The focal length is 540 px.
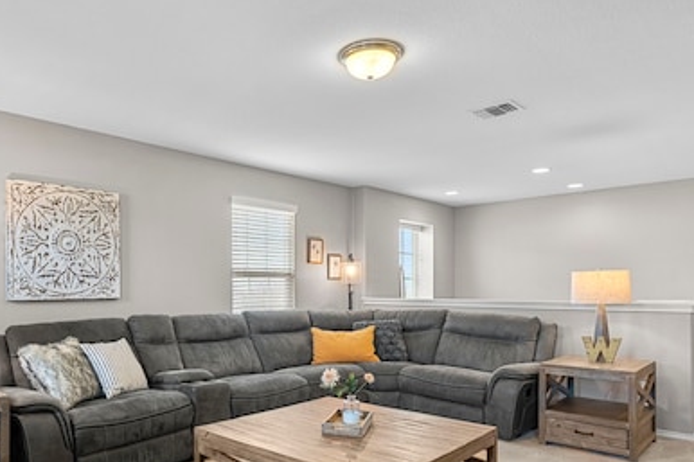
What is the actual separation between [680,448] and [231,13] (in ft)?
13.9

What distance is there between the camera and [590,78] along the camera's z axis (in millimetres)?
3642

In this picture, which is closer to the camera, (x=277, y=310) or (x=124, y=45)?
(x=124, y=45)

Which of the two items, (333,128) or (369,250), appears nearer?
(333,128)

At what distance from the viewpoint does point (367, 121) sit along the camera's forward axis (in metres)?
4.30

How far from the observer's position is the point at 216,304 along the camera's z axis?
5034mm

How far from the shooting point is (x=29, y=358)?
3.08 metres

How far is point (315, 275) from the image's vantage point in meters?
6.27

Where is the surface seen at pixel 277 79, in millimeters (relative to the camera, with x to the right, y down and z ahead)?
(-440, -907, 3399)

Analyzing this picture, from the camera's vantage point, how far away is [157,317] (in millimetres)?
4160

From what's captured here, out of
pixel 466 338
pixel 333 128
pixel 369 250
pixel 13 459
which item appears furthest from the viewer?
pixel 369 250

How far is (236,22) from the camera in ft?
8.76

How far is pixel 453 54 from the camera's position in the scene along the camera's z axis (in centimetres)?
320

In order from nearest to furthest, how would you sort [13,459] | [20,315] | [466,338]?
[13,459]
[20,315]
[466,338]

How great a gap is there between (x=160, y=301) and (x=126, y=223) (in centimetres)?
74

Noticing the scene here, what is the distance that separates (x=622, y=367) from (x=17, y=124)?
469 cm

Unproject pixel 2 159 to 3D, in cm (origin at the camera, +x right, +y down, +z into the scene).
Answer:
(-243, -52, 359)

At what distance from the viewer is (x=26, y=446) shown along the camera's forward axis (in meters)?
2.60

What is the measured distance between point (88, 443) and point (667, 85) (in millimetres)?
4118

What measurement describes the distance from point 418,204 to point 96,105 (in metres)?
5.04

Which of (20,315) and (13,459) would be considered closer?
(13,459)

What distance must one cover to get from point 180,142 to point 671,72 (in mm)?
3430

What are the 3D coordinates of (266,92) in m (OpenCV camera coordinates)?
(-0.54, -0.88, 3.59)
